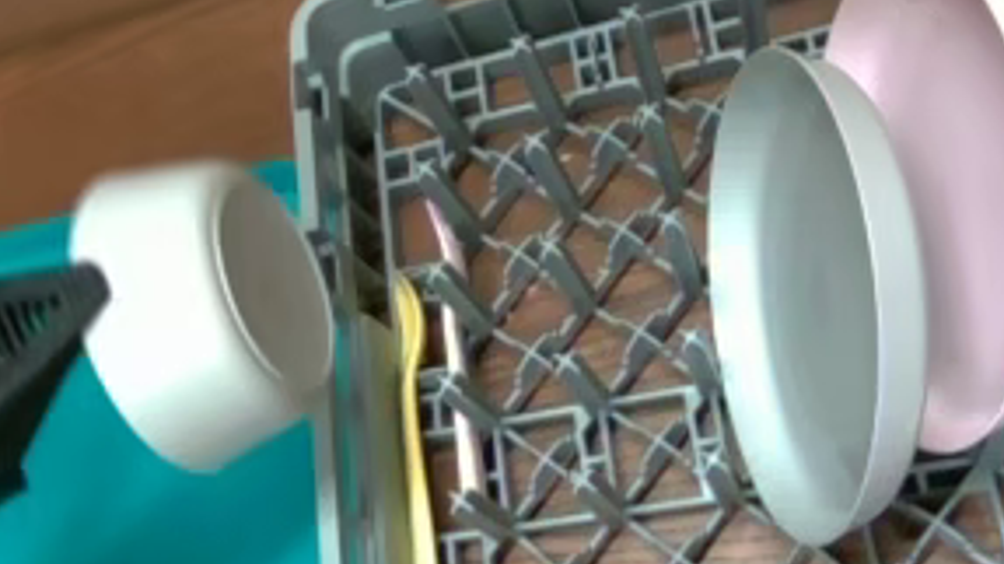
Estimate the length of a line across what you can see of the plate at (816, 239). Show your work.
True size: about 17.3 cm
Edge pixels: (803, 59), (831, 541)
Size in the image = sqrt((831 - 803)^2 + (541 - 59)^2) = 483 px
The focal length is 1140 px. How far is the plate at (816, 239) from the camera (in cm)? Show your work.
Depth = focal length * true size / size in the image = 1140 * 17.3 / 483 = 40.8 cm
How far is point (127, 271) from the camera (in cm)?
38.0
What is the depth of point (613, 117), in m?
0.599
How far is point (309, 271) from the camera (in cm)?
45.1
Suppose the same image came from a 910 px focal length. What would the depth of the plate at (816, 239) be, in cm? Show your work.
Depth = focal length * true size / size in the image = 910 * 17.3 / 483 = 32.6 cm
